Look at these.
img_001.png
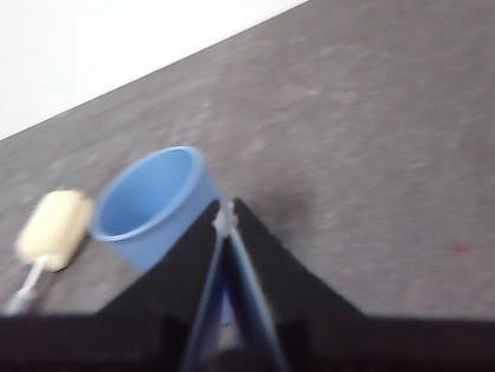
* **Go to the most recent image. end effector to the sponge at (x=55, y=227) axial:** 33.3cm
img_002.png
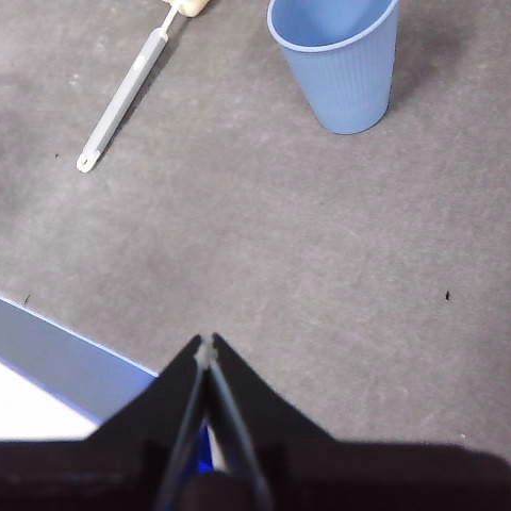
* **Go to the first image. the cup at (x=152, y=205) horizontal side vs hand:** left
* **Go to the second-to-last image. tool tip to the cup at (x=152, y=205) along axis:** 21.7cm
